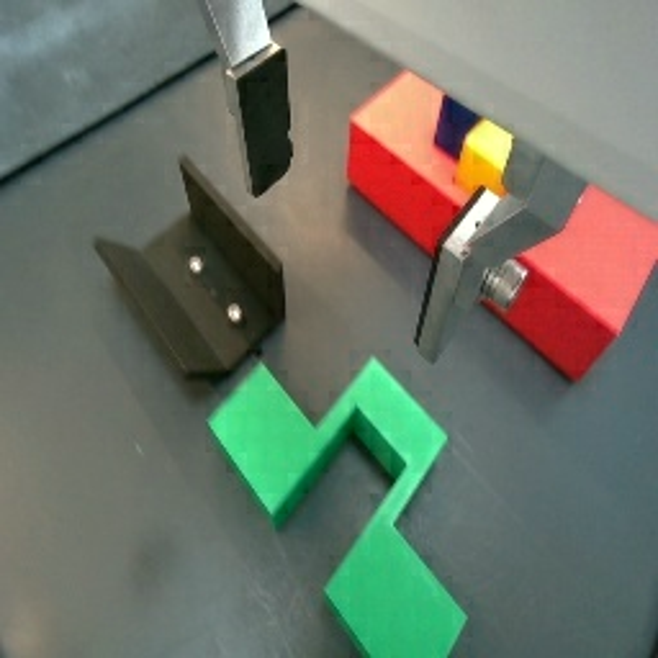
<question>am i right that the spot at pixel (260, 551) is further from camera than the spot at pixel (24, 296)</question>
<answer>no</answer>
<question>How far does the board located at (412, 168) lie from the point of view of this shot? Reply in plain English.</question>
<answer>Depth: 314 mm.</answer>
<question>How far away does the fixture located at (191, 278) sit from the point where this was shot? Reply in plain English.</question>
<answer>Somewhere near 322 mm.</answer>
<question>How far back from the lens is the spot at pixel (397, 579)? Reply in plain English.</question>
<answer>The camera is 212 mm from the spot at pixel (397, 579).</answer>
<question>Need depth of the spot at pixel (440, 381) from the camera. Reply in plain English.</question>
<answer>It's roughly 295 mm from the lens.</answer>
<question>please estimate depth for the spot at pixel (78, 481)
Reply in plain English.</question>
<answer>Somewhere near 260 mm.</answer>
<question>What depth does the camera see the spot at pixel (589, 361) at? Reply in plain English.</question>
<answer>274 mm, roughly.</answer>
